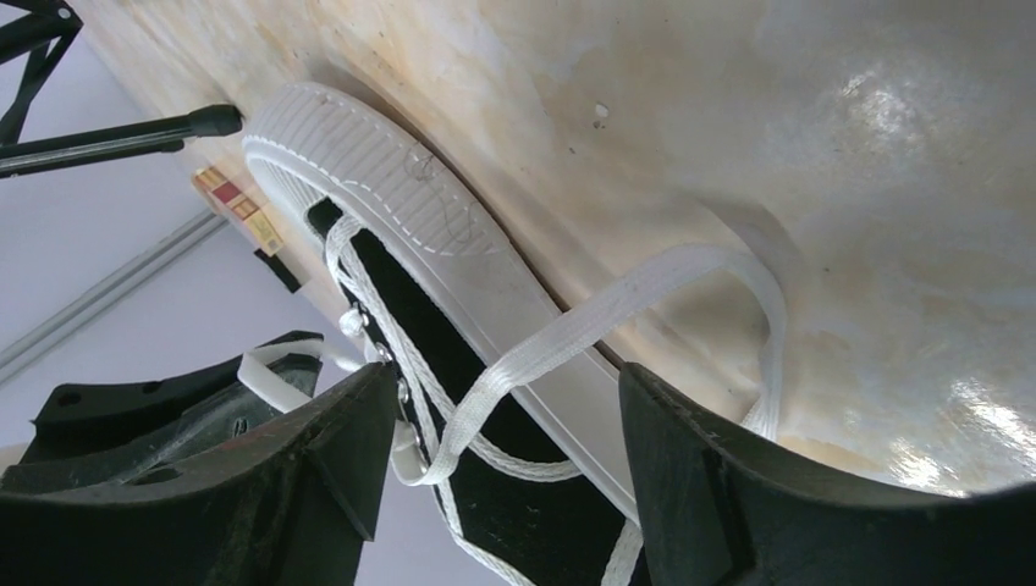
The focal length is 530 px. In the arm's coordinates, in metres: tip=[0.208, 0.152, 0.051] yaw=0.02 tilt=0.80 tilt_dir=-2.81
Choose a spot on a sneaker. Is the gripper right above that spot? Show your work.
Sneaker: pixel (455, 314)
Spot straight below the gripper: (504, 369)
Offset right in the image ≈ -0.025 m
Offset up in the image ≈ -0.007 m (measured parallel to the ground, though from here the point appears above the landing spot)
Image right, in the arm's axes = (cos(yaw), sin(yaw)) = (cos(0.02), sin(0.02)) = (1.000, 0.020)
Image up, in the arm's axes = (-sin(yaw), cos(yaw)) = (-0.020, 1.000)
Move = offset right · image right + offset up · image up = -0.025 · (1.000, 0.020) + (-0.007) · (-0.020, 1.000) = (-0.025, -0.007) m
Target = tip + move = (0.208, 0.152) + (-0.025, -0.007) = (0.183, 0.145) m
Distance to move = √((-0.025)² + (-0.007)²) = 0.026 m
Lined up (within 0.02 m)? 0.026 ≥ 0.02, so no
